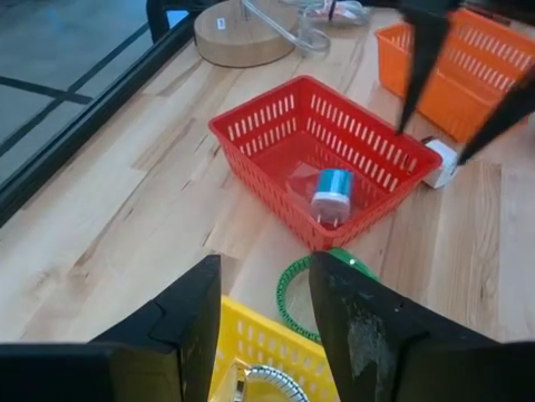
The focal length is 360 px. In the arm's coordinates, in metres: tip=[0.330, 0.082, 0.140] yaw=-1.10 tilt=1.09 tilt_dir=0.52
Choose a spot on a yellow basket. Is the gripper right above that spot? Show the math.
Yellow basket: at (261, 359)
Where the gripper would land: (279, 388)
Gap right in the picture ≈ -0.009 m
Gap up in the picture ≈ 0.016 m
Picture right, in the arm's axes = (cos(yaw), sin(yaw)) = (cos(-1.10), sin(-1.10)) = (0.454, -0.891)
Picture up, in the arm's axes = (-sin(yaw), cos(yaw)) = (0.891, 0.454)
Move = gap right · picture right + gap up · picture up = -0.009 · (0.454, -0.891) + 0.016 · (0.891, 0.454) = (0.010, 0.015) m
New position = tip + move = (0.330, 0.082) + (0.010, 0.015) = (0.340, 0.097) m
Length of the move = √(0.010² + 0.015²) = 0.018 m
Lined up (within 0.02 m)? 0.018 < 0.02, so yes
